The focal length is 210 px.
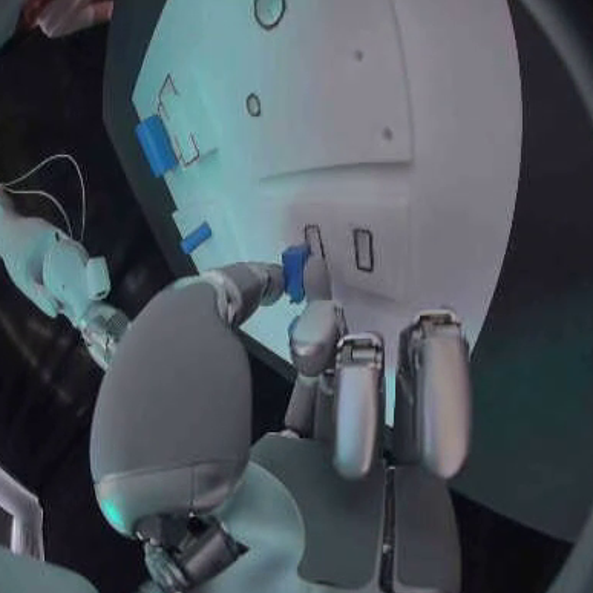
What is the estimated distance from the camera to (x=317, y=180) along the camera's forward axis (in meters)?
0.122

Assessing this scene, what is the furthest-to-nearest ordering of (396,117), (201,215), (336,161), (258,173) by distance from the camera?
(201,215)
(258,173)
(336,161)
(396,117)

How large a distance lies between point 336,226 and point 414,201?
49 mm

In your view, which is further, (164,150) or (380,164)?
(164,150)

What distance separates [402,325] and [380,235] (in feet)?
0.189

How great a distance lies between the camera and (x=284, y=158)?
122 millimetres

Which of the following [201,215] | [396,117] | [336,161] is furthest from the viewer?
[201,215]

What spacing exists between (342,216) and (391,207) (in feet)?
0.101

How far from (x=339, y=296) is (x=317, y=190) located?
0.232 ft

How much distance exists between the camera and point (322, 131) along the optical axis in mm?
97

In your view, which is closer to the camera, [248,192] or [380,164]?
[380,164]

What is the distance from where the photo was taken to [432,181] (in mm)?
81

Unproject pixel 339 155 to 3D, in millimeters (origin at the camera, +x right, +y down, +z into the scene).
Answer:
(23, -60, 100)

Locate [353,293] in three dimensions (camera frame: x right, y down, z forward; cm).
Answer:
(4.3, -0.2, 15.4)

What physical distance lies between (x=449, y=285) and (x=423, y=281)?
0.016 metres

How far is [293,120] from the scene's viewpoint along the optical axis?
0.339 feet

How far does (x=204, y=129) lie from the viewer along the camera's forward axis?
147 mm

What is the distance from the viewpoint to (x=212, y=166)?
17.8cm

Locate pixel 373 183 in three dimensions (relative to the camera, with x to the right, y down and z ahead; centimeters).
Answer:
(4.2, -4.9, 10.2)

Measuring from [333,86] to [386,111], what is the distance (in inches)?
1.07

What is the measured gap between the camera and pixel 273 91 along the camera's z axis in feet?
0.323

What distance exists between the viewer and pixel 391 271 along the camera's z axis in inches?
4.62
